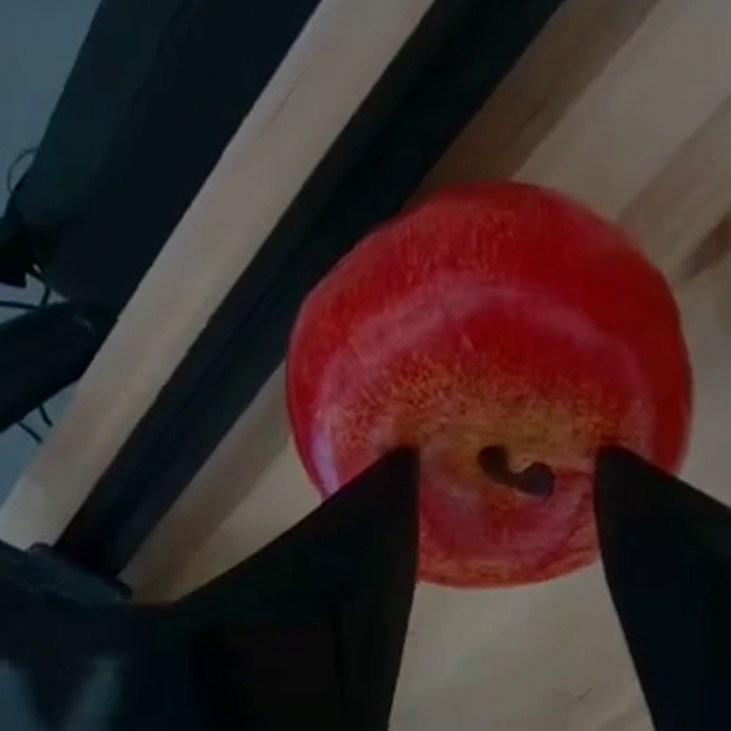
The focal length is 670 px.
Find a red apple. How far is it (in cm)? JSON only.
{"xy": [486, 371], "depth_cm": 10.2}
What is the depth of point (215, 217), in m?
0.157
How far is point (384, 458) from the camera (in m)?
0.099
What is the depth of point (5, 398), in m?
0.223
